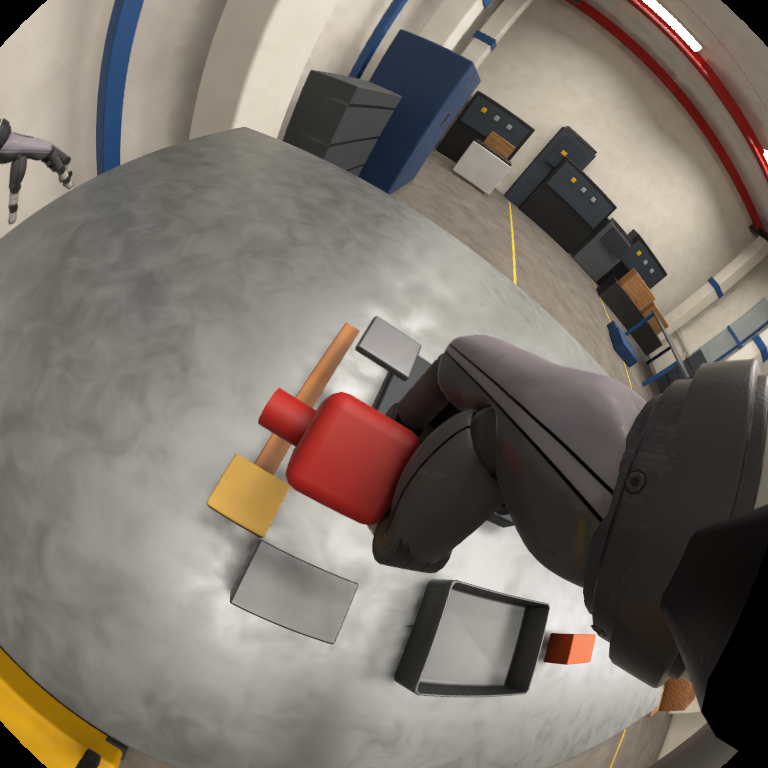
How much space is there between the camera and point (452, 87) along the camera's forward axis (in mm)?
1629

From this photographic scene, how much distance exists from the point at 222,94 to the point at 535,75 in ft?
21.69

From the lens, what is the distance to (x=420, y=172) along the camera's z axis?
11.983 feet

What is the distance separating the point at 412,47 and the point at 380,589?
10.431 ft

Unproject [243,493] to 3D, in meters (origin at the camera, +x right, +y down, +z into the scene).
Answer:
(-0.120, 0.094, 0.234)

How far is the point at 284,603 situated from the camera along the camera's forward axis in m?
0.19

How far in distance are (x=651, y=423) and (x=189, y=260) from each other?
1.562 feet

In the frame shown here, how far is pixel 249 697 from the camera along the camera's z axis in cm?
15.4

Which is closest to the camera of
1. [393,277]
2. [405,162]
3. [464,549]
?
[464,549]

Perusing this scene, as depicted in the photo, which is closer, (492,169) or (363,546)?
(363,546)

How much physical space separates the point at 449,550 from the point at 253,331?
0.34 meters

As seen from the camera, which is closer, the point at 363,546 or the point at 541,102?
the point at 363,546

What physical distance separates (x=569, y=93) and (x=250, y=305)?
7.56 m

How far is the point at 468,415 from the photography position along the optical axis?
0.08m

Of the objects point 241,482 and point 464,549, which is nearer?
point 241,482

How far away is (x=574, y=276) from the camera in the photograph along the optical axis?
4864 millimetres

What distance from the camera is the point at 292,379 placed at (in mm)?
340

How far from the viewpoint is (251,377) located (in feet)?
1.04

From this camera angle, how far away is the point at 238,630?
19.0 centimetres

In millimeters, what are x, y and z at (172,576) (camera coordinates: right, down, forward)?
(-185, 169, 188)

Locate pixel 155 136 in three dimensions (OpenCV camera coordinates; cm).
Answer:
(-129.6, -140.3, 98.7)

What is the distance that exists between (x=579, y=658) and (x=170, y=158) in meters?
1.19

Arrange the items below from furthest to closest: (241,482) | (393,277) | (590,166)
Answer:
(590,166), (393,277), (241,482)
